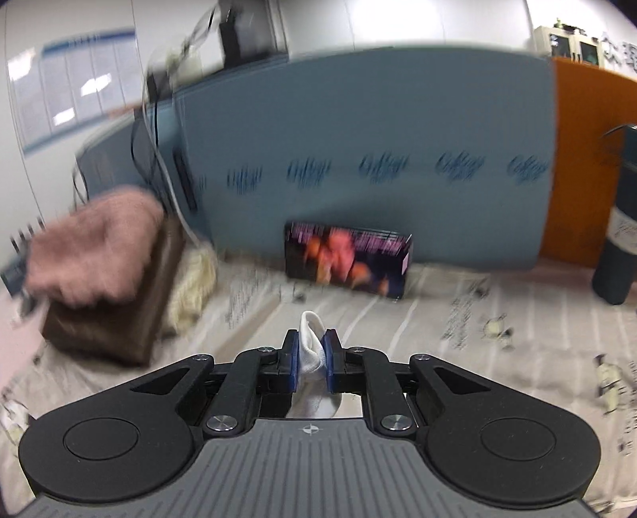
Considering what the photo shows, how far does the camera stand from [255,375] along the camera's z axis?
77 millimetres

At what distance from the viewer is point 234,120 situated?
32.3 cm

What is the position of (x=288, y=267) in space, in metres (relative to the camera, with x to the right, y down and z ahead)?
(-0.026, 0.003, 0.381)

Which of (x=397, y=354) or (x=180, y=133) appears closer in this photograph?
(x=397, y=354)

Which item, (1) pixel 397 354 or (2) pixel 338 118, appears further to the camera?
(2) pixel 338 118

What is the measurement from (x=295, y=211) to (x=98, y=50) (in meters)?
2.498

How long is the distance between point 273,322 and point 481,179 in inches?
11.12

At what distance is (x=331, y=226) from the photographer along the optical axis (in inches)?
13.74

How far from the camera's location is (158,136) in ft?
1.287

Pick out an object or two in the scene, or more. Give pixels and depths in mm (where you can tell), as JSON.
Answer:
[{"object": "pink fluffy cloth", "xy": [96, 247], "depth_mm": 299}, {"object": "brown block", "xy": [120, 327], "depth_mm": 285}, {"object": "blue-grey panel", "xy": [358, 159], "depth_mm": 314}, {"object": "orange panel", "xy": [577, 159]}, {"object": "dark bottle", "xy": [617, 247]}]

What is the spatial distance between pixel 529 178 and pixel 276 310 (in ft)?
1.095

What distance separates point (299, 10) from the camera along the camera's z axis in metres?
2.834

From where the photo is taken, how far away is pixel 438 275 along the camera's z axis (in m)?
0.333

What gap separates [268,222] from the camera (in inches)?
15.27

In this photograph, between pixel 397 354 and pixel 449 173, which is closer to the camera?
pixel 397 354

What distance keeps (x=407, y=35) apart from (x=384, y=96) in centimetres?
352.4

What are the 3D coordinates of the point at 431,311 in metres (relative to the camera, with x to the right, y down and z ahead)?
(0.128, 0.049, 0.293)

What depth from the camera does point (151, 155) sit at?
1.279ft
